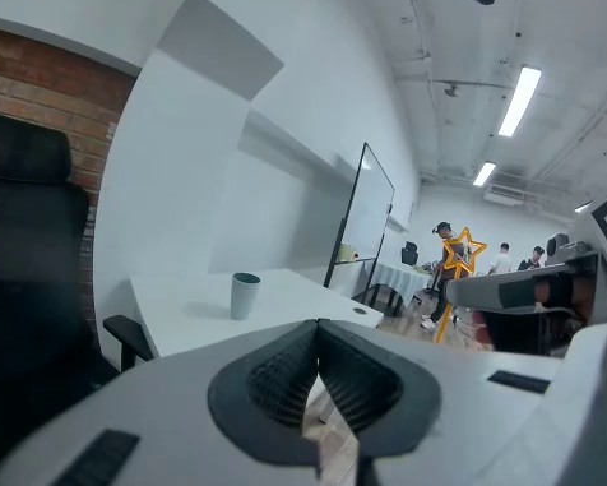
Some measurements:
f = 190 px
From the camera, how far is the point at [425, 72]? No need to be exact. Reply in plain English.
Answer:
From the lens, the point at [425, 72] is about 1.45m away.
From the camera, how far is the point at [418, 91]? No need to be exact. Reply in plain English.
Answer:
From the lens, the point at [418, 91] is about 1.82m away.
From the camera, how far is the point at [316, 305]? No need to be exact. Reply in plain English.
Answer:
From the lens, the point at [316, 305] is about 0.75m away.
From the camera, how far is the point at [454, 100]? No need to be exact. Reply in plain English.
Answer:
From the lens, the point at [454, 100] is about 1.76m away.
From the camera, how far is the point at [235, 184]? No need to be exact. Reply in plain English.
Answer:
From the lens, the point at [235, 184] is about 0.92m away.
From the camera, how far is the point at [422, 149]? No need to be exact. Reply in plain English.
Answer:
From the lens, the point at [422, 149] is about 3.24m away.
